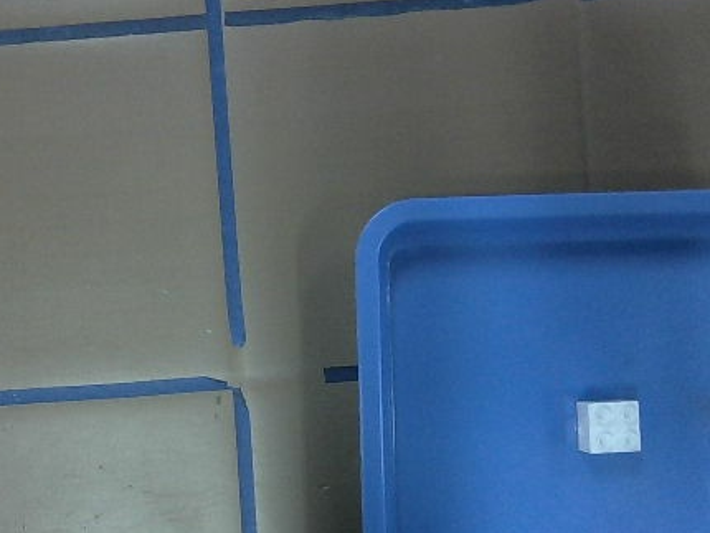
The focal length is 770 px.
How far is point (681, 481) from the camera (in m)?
0.50
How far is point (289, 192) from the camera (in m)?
0.51
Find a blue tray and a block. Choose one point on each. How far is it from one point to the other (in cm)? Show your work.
Blue tray: at (512, 309), depth: about 50.3 cm
Block: at (606, 424), depth: about 48.2 cm
Gap in the image plane: about 9.1 cm
Depth gap = 50.3 - 48.2 = 2.1 cm
Total distance = sqrt(gap in the image plane^2 + depth gap^2) = sqrt(9.1^2 + 2.1^2) = 9.3 cm
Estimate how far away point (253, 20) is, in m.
0.51
